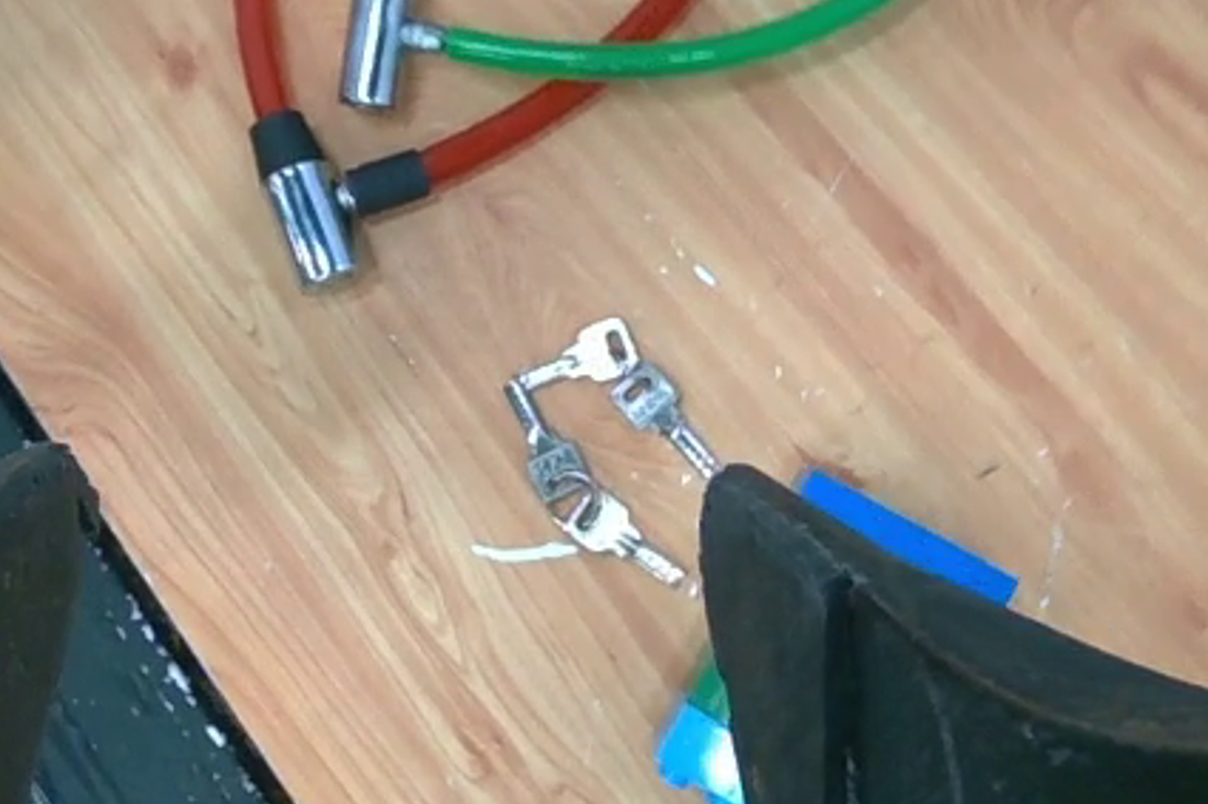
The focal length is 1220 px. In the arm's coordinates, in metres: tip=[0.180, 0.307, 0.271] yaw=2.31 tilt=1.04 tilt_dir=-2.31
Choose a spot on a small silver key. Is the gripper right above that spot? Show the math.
Small silver key: at (595, 521)
Going straight down, the gripper lands at: (543, 501)
Gap right in the picture ≈ 0.017 m
Gap up in the picture ≈ -0.006 m
Picture right, in the arm's axes = (cos(yaw), sin(yaw)) = (cos(2.31), sin(2.31)) = (-0.674, 0.739)
Picture up, in the arm's axes = (-sin(yaw), cos(yaw)) = (-0.739, -0.674)
Move = gap right × picture right + gap up × picture up = 0.017 × (-0.674, 0.739) + (-0.006) × (-0.739, -0.674) = (-0.007, 0.017) m
Target = tip + move = (0.180, 0.307) + (-0.007, 0.017) = (0.173, 0.324) m
Length of the move = √((-0.007)² + 0.017²) = 0.018 m
Lined up (within 0.02 m)? 0.018 < 0.02, so yes
